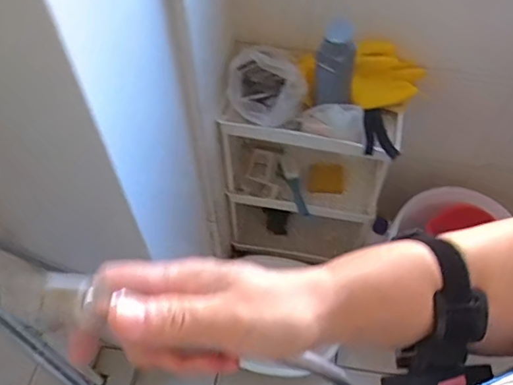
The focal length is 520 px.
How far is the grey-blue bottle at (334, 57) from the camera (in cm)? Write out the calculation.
Edges: (339, 20), (330, 104)
True size ~ 16.0 cm
Apparent size = sqrt((339 - 330)**2 + (104 - 20)**2) = 84 px
Distance from the camera = focal length * true size / apparent size = 520 * 16.0 / 84 = 99.0 cm
